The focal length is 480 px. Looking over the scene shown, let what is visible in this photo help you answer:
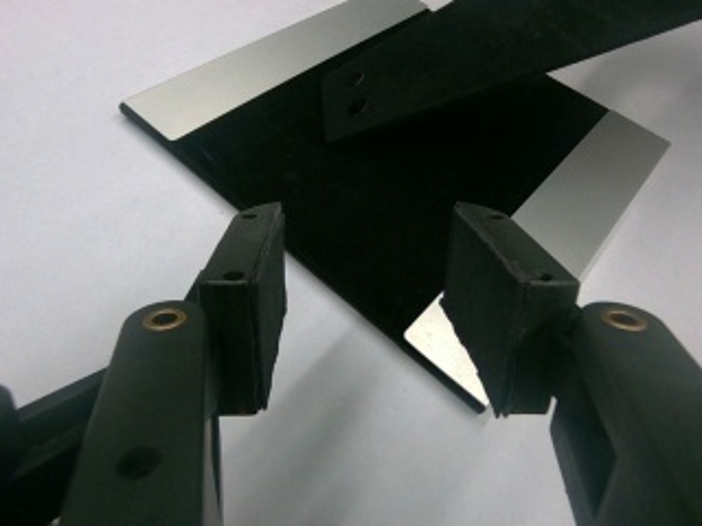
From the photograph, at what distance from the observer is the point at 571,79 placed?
239mm

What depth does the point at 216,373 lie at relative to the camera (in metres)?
0.073

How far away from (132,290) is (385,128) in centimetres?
10.3

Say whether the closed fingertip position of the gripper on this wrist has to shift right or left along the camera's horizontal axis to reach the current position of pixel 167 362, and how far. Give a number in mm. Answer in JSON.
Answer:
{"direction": "left", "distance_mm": 26}

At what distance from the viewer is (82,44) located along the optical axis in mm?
197

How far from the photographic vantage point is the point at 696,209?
0.195 metres

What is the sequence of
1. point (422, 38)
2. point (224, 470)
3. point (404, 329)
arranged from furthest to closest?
1. point (422, 38)
2. point (404, 329)
3. point (224, 470)

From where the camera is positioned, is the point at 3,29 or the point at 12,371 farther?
the point at 3,29

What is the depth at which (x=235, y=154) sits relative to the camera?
171 mm

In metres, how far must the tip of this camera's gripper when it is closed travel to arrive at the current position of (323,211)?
0.057

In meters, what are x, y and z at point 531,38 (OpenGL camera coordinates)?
(0.058, 0.073, -0.154)

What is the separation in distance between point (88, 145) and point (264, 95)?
0.070 meters

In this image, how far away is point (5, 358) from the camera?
0.387 feet

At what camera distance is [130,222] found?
0.148 meters

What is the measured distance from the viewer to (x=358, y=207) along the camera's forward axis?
0.542 ft

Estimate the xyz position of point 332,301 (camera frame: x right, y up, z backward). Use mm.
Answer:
(-6, -12, -144)

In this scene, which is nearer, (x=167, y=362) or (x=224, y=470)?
(x=167, y=362)

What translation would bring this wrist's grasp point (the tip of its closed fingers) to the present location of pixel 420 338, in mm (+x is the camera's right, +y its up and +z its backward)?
(18, -27, -32)

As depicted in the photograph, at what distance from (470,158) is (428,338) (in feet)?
0.273

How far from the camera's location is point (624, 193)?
19.4 cm

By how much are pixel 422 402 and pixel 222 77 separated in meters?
0.153

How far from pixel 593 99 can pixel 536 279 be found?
0.617 feet

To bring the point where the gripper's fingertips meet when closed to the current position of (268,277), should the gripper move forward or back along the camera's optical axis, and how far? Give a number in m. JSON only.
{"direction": "back", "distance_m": 0.022}

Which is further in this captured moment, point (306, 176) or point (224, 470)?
point (306, 176)

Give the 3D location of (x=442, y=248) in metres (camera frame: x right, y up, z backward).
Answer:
(0.030, 0.005, -0.160)

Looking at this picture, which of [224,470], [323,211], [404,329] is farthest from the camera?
[323,211]

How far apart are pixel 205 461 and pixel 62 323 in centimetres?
9.9
